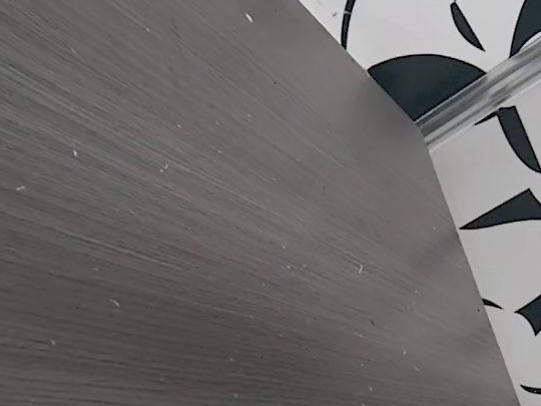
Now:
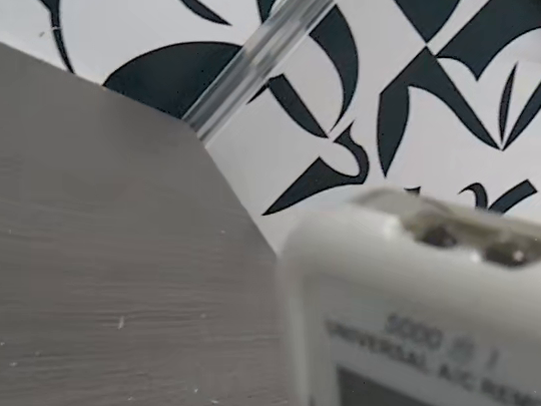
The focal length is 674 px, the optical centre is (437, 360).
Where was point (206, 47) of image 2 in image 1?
[456, 65]
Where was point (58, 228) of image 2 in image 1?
[326, 171]
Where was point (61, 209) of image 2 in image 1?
[330, 157]
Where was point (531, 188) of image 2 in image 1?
out of view
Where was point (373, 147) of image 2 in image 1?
out of view
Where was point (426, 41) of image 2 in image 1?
out of view
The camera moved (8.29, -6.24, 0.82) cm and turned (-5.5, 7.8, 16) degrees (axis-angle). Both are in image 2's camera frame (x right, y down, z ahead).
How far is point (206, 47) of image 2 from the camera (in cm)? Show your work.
In image 1: (456, 65)
Lens distortion: small, but non-square pixels can throw off triangulation
Estimated depth ≈ 84.2 cm
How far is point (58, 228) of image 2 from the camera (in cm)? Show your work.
In image 1: (326, 171)
Lens distortion: small, but non-square pixels can throw off triangulation
Estimated depth ≈ 52.1 cm
